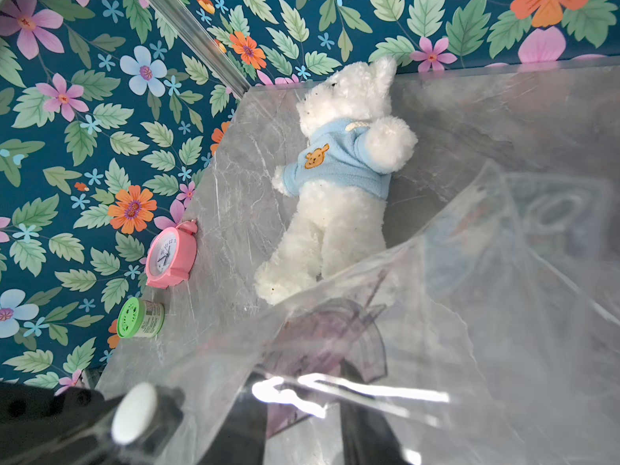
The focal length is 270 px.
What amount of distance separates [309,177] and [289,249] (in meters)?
0.083

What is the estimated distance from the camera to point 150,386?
0.081 meters

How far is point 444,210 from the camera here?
0.317m

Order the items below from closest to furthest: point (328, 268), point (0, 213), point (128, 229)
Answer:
1. point (328, 268)
2. point (0, 213)
3. point (128, 229)

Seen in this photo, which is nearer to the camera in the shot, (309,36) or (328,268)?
(328,268)

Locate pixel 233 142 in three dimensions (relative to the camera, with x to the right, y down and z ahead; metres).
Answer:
(-0.177, -0.194, 0.600)

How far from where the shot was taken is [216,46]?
0.583 meters

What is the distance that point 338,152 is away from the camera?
295mm

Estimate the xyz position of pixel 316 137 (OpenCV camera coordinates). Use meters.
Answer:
(0.008, -0.111, 0.329)

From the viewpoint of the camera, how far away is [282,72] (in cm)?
56.7

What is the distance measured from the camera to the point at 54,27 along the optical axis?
0.419 meters

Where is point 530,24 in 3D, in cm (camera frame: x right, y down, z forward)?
(24.5, -21.7, 30.3)

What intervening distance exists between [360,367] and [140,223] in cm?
58.0

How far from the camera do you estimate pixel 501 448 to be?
0.230 m

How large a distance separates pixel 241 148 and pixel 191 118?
17.2 centimetres

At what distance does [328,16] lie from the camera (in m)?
0.399

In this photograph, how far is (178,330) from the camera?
0.479 m

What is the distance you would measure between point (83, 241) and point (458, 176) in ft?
2.260

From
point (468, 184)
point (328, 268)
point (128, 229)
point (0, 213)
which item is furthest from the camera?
point (128, 229)

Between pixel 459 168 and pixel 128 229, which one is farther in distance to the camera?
pixel 128 229

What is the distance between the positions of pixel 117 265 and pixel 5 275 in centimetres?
17.5

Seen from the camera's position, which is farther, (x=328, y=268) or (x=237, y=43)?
(x=237, y=43)

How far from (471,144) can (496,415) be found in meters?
0.262
